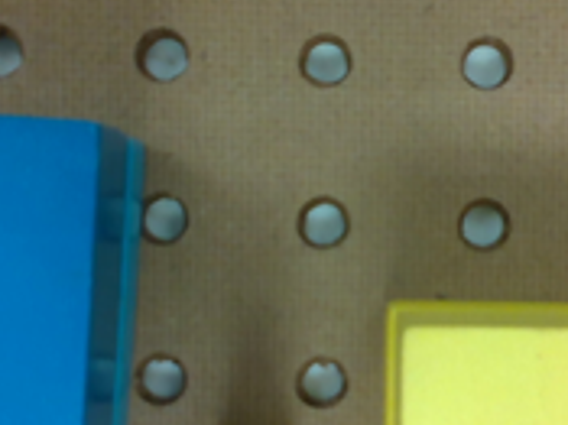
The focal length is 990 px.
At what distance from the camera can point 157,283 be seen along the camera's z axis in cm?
15.4

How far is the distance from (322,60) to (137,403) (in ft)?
0.198

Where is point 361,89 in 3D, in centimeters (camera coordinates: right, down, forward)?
(1.2, -1.9, 15.3)

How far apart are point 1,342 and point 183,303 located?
0.112 feet

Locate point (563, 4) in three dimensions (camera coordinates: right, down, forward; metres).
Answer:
(0.043, -0.032, 0.152)

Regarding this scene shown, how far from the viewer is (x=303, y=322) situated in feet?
0.503

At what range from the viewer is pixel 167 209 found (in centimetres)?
15.7

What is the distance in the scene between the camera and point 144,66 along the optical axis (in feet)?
0.516

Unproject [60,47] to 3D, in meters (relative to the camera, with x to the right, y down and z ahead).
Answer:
(-0.034, -0.025, 0.155)

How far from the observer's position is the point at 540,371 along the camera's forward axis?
12.2cm

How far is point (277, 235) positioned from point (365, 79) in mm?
28

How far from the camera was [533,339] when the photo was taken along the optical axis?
122 mm

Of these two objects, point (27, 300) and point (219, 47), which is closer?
point (27, 300)

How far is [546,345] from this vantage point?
0.400 ft

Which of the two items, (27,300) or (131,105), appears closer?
(27,300)

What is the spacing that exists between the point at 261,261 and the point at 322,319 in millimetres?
13

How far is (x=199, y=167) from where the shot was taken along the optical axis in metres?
0.154

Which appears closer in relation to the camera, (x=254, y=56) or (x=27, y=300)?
(x=27, y=300)

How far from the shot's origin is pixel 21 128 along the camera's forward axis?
0.126 metres

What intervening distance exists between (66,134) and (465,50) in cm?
6.3
